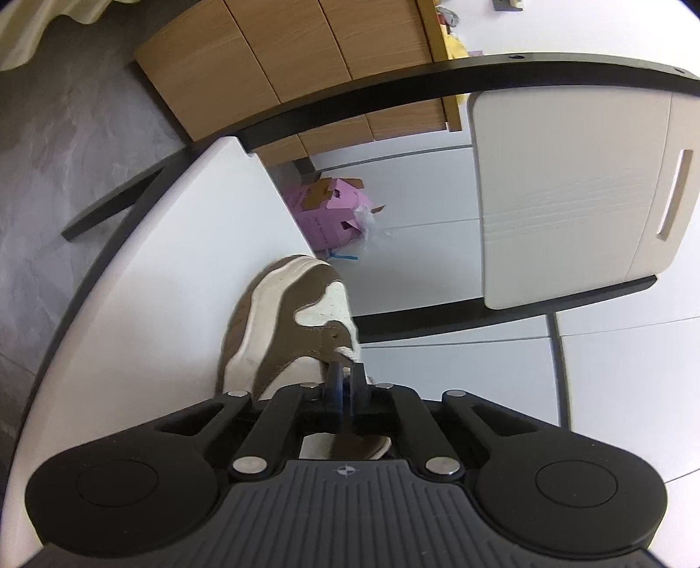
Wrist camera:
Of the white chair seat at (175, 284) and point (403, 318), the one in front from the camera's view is the white chair seat at (175, 284).
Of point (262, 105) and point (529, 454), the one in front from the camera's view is point (529, 454).
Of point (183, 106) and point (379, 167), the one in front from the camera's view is point (183, 106).
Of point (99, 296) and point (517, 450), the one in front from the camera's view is point (517, 450).
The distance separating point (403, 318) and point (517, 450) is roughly sixteen inches.
